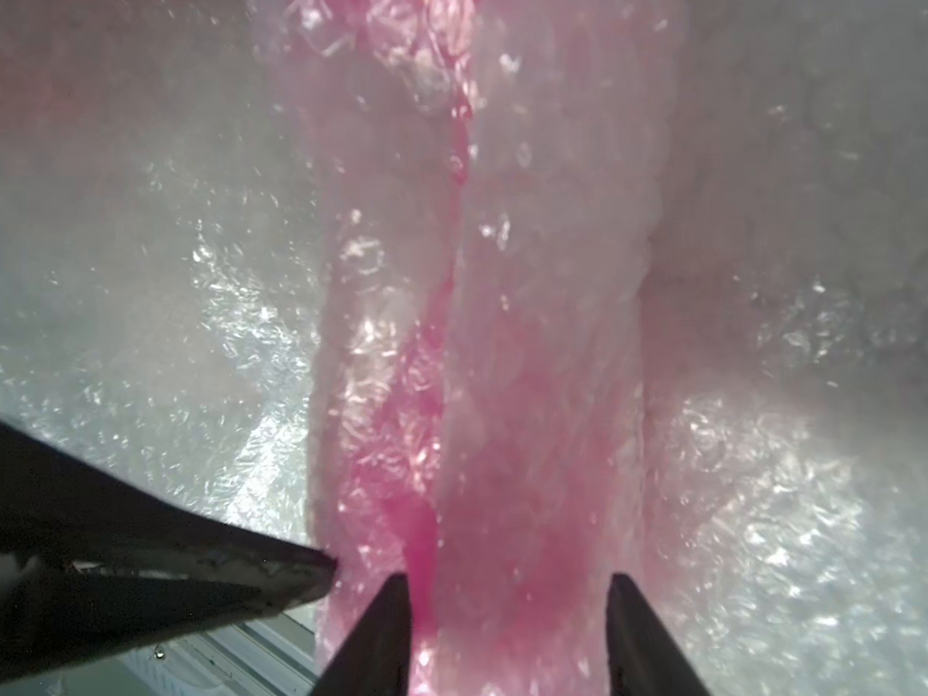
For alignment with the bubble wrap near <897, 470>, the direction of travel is right.
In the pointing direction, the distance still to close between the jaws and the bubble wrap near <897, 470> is 4 cm.
